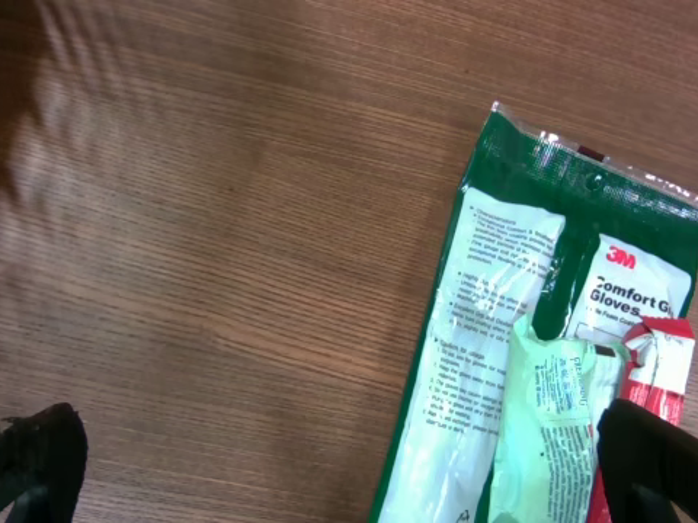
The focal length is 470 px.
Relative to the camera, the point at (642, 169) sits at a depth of 26.6 centimetres.
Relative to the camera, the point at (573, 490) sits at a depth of 19.0 centimetres.
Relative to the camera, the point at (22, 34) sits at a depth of 23.1 centimetres.
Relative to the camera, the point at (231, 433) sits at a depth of 21.6 centimetres.
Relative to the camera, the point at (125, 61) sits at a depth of 23.5 centimetres.
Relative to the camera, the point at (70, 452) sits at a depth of 8.4 centimetres.
